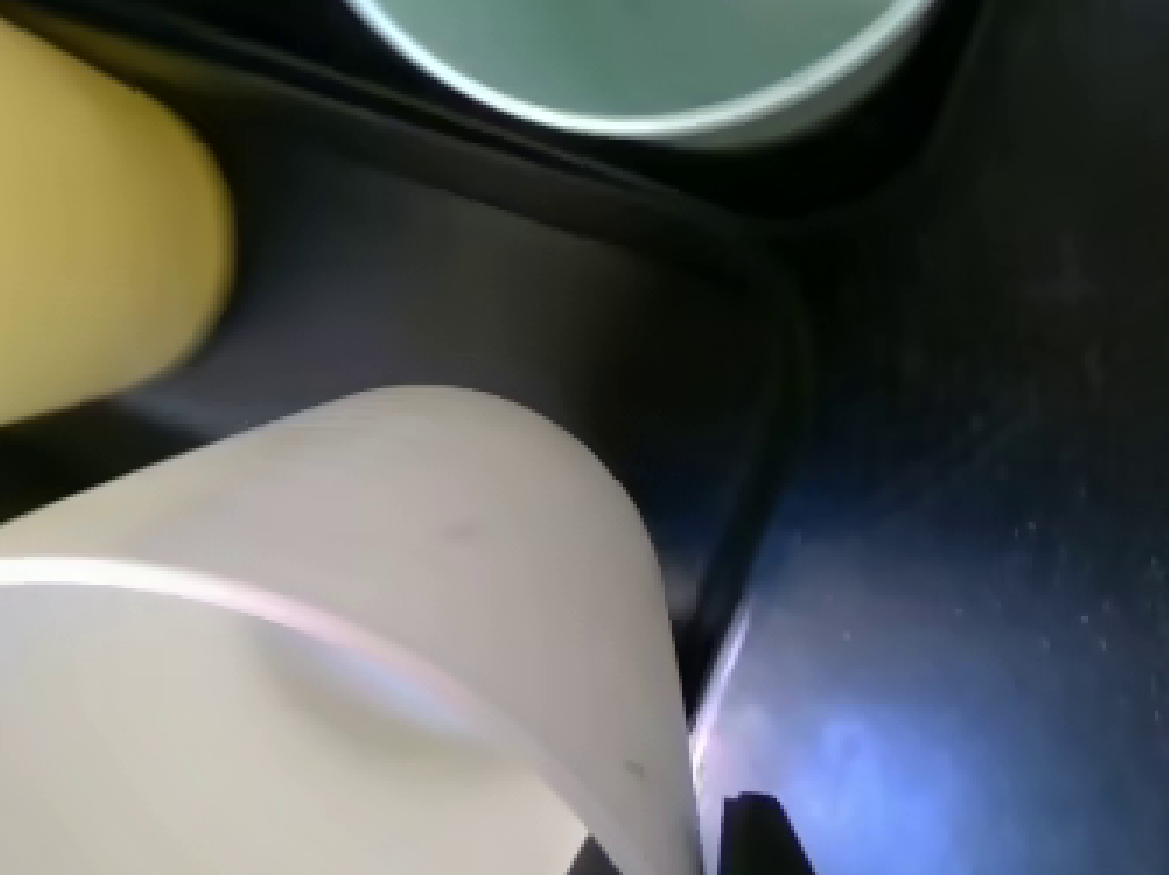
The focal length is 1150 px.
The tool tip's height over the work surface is 92 mm.
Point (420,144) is 0 mm above the work surface.
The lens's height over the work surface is 184 mm.
